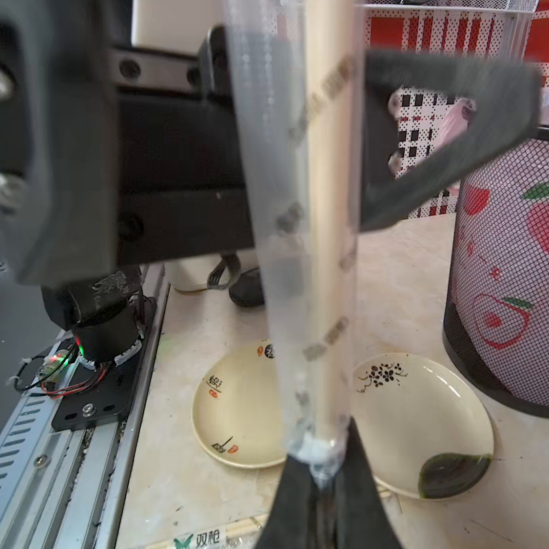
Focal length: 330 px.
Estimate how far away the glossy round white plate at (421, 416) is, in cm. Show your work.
Physical size ≈ 14.7 cm
Edges: (399, 353), (448, 496)
Size in pixels = sqrt((448 - 399)^2 + (496 - 353)^2) = 151 px
Depth = focal length * physical size / size in pixels = 330 * 14.7 / 151 = 32.1 cm
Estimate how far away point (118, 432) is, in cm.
34.0
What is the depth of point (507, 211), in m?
0.285
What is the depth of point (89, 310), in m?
0.342
